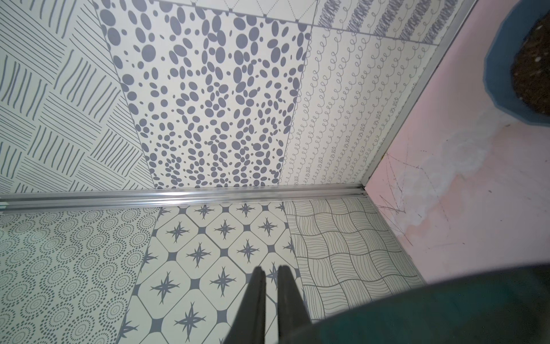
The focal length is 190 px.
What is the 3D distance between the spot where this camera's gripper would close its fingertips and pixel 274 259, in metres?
0.385

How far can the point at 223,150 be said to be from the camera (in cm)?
47.4

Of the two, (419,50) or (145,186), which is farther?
(145,186)

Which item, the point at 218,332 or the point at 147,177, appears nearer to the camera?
the point at 218,332

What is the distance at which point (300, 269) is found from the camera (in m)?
0.441

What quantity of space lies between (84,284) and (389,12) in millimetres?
734

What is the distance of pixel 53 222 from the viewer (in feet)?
1.456

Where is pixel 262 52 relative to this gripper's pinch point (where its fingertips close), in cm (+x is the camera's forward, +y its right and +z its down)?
(25.7, -1.7, -24.8)

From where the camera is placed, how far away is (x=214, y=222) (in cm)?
50.3

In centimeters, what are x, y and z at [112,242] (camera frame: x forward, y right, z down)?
(42.9, -35.5, 15.6)

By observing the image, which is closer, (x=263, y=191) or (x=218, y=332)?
(x=218, y=332)

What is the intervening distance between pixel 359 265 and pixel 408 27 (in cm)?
48.3

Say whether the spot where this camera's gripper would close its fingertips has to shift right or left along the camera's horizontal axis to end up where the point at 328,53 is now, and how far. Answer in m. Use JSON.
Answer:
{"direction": "right", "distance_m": 0.109}

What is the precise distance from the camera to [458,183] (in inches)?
13.61

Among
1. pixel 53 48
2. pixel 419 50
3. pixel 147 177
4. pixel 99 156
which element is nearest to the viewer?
pixel 53 48

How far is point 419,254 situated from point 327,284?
20.7 cm

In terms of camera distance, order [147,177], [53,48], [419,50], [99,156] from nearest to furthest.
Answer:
[53,48] < [419,50] < [99,156] < [147,177]

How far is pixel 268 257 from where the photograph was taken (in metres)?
0.452

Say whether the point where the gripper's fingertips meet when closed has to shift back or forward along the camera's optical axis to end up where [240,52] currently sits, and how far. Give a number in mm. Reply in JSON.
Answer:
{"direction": "forward", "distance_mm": 252}

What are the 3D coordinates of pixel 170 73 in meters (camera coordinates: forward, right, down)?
(0.352, -0.183, -0.160)

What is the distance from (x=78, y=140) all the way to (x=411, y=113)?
72.3 centimetres

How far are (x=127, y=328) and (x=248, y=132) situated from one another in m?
0.406

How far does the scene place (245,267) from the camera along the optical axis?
1.407 feet

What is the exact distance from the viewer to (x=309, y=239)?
500 millimetres

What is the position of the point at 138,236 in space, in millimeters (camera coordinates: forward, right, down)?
(447, -309, 149)

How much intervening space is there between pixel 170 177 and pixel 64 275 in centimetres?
25.4

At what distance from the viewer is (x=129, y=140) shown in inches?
16.49
